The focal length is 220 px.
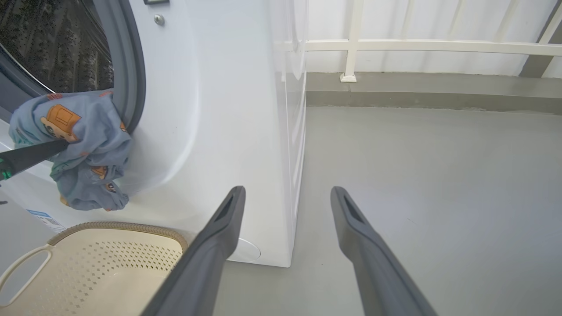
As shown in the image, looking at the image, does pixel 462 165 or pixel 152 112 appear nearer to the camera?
pixel 152 112

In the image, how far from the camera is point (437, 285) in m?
0.375

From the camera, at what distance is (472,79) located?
0.888 m

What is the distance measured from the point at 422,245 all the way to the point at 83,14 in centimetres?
91.0

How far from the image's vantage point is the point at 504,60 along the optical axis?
0.874 m

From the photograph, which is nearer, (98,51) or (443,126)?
(98,51)

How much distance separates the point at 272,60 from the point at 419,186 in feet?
1.801

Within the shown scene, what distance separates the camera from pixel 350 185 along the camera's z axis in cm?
56.9

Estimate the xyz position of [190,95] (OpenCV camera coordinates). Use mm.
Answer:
(-90, -61, 210)

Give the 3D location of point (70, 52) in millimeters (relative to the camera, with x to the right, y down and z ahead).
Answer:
(-459, -229, 435)

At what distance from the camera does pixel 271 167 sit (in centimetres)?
23.7

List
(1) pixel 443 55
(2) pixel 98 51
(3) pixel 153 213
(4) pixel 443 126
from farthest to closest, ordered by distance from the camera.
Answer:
1. (1) pixel 443 55
2. (4) pixel 443 126
3. (2) pixel 98 51
4. (3) pixel 153 213

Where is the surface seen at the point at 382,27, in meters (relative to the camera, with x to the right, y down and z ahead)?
(0.383, -0.497, 0.799)

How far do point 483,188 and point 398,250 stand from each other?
0.308 m

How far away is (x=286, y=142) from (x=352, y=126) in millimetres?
595

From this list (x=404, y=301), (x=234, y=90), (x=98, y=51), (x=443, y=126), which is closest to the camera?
(x=404, y=301)

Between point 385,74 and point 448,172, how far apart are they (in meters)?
0.567

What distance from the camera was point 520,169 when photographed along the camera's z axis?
1.839ft

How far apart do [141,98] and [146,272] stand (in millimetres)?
391

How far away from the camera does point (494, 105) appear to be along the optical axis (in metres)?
0.798

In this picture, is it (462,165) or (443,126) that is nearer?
(462,165)

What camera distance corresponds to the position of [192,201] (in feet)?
0.983

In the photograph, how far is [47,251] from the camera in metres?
0.341
